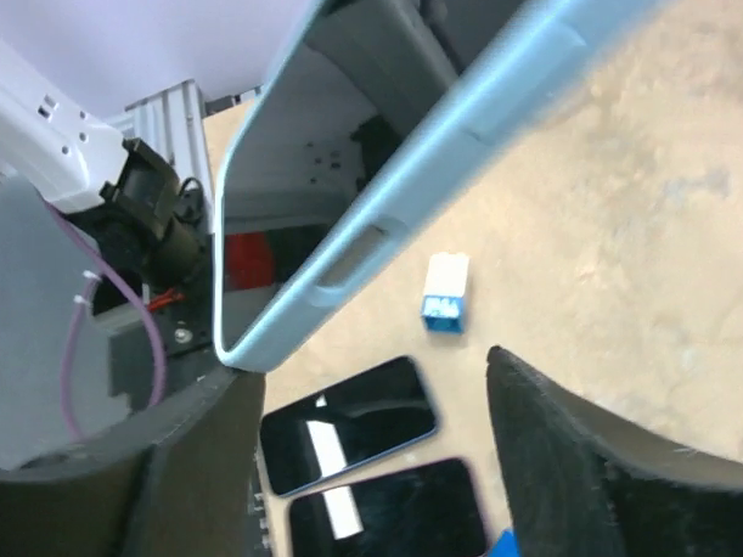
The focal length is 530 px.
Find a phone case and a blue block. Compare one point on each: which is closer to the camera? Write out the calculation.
Phone case: pixel (562, 29), depth: about 6.3 cm
Blue block: pixel (440, 307), depth: about 42.7 cm
Compare the depths: 6.3 < 42.7
Answer: phone case
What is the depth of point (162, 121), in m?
0.673
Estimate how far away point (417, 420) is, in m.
0.412
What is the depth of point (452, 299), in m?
0.428
